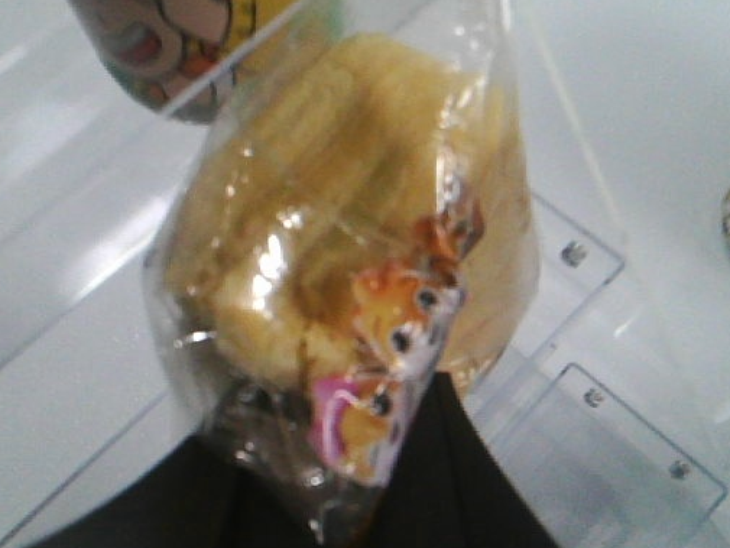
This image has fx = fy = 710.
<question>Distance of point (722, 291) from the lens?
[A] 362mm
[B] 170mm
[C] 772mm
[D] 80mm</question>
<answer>A</answer>
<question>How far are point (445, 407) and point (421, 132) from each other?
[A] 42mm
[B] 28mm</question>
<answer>A</answer>
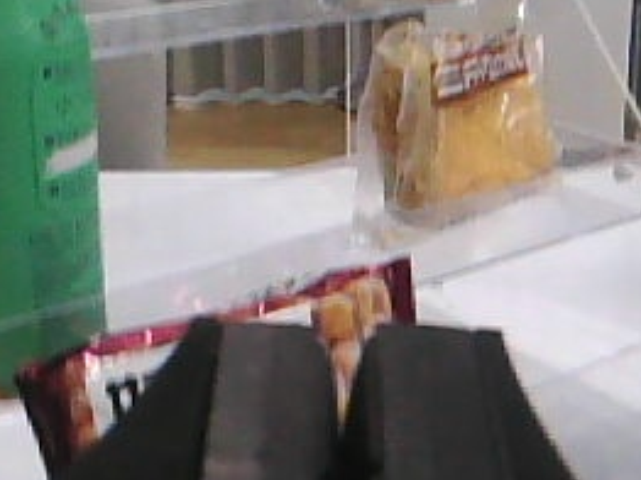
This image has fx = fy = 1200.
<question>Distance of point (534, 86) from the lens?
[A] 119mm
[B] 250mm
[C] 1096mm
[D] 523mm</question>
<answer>D</answer>
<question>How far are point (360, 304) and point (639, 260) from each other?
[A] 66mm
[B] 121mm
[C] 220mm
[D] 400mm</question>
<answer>D</answer>
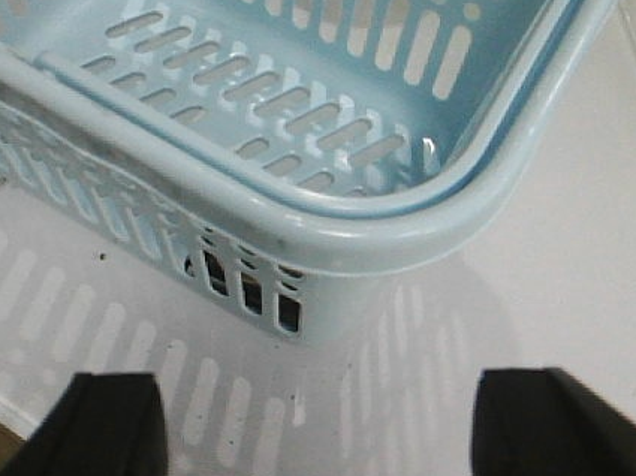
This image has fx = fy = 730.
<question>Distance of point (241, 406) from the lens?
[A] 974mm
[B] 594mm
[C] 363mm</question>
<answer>C</answer>
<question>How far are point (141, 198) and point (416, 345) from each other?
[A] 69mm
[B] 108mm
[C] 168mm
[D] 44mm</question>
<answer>C</answer>
